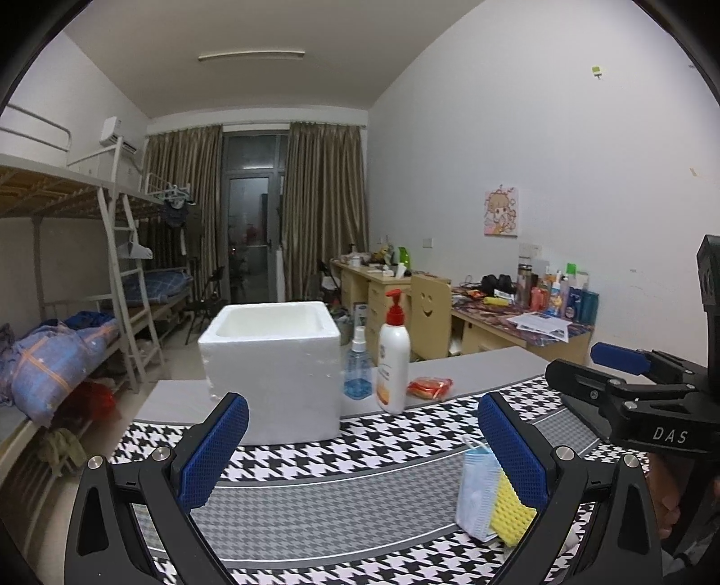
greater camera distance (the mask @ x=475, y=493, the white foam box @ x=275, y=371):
white foam box
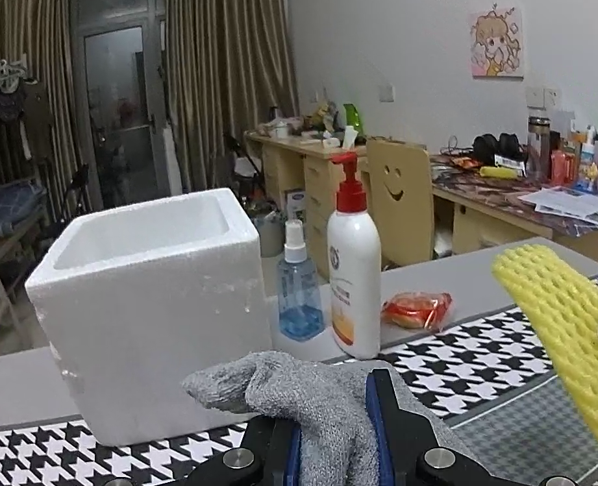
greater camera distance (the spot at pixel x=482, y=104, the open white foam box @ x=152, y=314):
spot at pixel x=482, y=104
